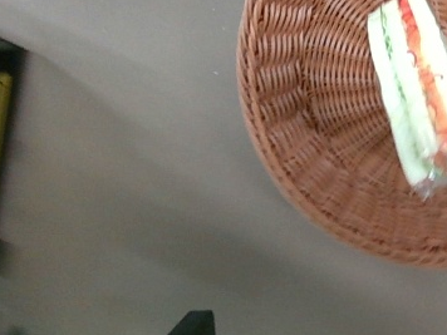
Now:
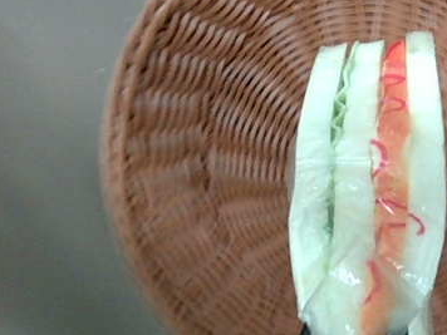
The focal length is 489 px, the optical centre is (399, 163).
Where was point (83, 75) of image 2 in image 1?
[205, 81]
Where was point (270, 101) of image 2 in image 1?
[344, 50]
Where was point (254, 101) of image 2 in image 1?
[332, 54]
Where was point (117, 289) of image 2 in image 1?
[274, 230]
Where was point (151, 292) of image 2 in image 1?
[306, 209]
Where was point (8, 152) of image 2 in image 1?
[170, 155]
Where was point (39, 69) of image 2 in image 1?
[174, 87]
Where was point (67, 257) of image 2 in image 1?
[232, 219]
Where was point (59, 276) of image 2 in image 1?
[231, 234]
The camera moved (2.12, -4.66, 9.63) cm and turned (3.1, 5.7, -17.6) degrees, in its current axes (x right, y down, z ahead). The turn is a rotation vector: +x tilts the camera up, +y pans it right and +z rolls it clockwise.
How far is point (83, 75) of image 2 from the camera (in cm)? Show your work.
Same point in image 1: (205, 81)
Lens distortion: small
Without the rotation = (205, 81) rotated by (-3.1, -5.7, 17.6) degrees = (181, 41)
Shift in x = 181 - 83 = 98 px
Pixels from centre = 181 - 399 = -218 px
Depth = (focal length * move right - pixels from centre * move ahead) / shift = (489 * 2.12 - (-218) * 9.63) / 98 = (1036.68 - (-2099.34)) / 98 = 3136.02 / 98 = 32.0 cm
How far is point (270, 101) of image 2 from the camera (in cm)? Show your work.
Same point in image 1: (344, 50)
Lens distortion: small
Without the rotation = (344, 50) rotated by (-3.1, -5.7, 17.6) degrees = (329, 57)
Shift in x = 329 - 270 = 59 px
Pixels from centre = 329 - 399 = -70 px
Depth = (focal length * move right - pixels from centre * move ahead) / shift = (489 * 2.12 - (-70) * 9.63) / 59 = (1036.68 - (-674.1)) / 59 = 1710.78 / 59 = 29.0 cm
